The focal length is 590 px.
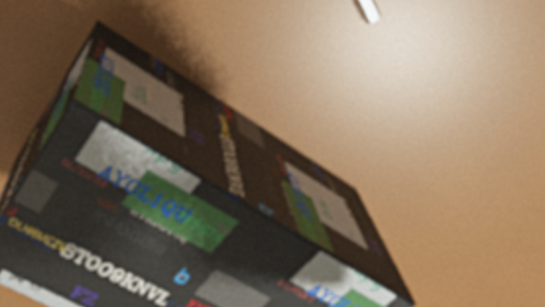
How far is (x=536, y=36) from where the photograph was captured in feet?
0.72

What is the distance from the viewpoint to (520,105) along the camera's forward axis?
231 mm

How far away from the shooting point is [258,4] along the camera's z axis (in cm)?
19.8

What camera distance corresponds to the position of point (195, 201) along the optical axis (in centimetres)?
15.0

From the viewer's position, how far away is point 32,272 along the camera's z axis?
15.3cm

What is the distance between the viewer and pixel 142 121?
0.15 meters

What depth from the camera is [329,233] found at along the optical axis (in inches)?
6.98

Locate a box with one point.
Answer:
(189,231)
